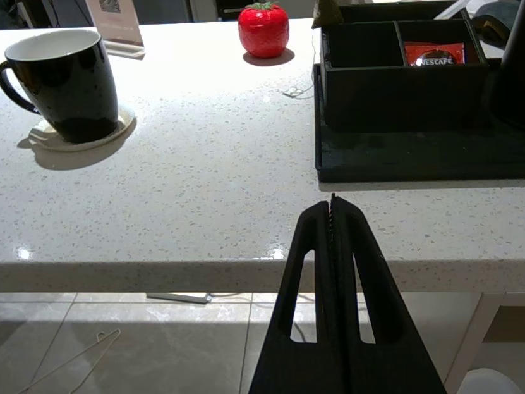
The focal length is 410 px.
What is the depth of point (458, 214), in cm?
31.8
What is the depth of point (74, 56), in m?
0.388
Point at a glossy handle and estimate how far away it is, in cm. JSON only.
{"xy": [2, 80], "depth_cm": 42.6}
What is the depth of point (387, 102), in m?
0.402
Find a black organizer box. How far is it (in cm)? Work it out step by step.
Location: (386, 95)
Endpoints: (321, 69), (487, 64)
Apparent span = sqrt((487 - 321)**2 + (69 - 64)**2) = 166 px
Physical span ~ 15.6 cm
Distance = focal length * physical span / apparent span = 410 * 15.6 / 166 = 38.5 cm
